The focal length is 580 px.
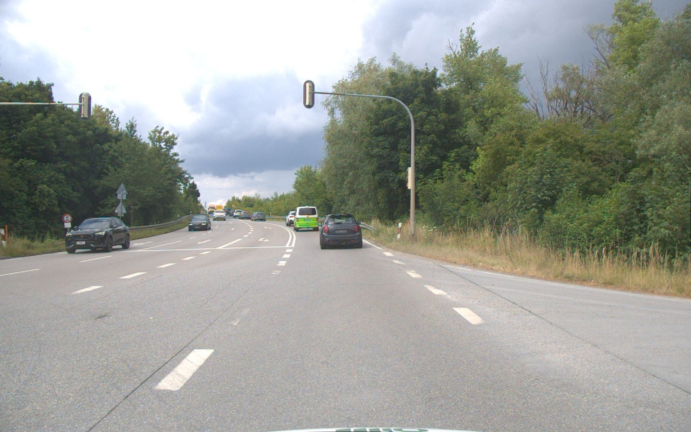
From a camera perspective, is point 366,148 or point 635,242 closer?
point 635,242

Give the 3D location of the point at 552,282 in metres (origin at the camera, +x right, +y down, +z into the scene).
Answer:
(4.82, 1.58, 13.89)

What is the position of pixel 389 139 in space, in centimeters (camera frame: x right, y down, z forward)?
(247, -443, 3696)

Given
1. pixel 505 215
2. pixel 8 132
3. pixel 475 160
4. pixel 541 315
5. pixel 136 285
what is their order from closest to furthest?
pixel 541 315, pixel 136 285, pixel 505 215, pixel 475 160, pixel 8 132

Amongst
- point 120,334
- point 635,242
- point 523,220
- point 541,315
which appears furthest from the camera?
point 523,220

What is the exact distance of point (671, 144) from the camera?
19125 mm

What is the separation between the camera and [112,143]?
56.3 meters

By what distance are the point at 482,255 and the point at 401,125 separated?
693 inches

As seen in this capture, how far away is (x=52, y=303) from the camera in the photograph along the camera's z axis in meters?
10.0

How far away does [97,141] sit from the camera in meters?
56.1

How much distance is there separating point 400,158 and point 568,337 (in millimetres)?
30474

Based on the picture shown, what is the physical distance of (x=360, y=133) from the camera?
1589 inches

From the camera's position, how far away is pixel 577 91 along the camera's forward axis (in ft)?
144

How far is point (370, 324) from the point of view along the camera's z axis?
802cm

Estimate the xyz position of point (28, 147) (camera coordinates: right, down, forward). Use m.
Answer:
(-27.65, -5.33, 49.76)

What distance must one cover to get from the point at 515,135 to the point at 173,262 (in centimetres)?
2414

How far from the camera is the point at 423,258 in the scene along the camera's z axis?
18760 millimetres

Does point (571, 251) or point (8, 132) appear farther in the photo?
point (8, 132)

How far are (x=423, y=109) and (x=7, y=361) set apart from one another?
3226cm

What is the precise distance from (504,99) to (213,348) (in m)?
32.9

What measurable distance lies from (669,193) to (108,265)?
1674 cm

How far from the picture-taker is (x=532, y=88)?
45137mm

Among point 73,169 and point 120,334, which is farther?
point 73,169
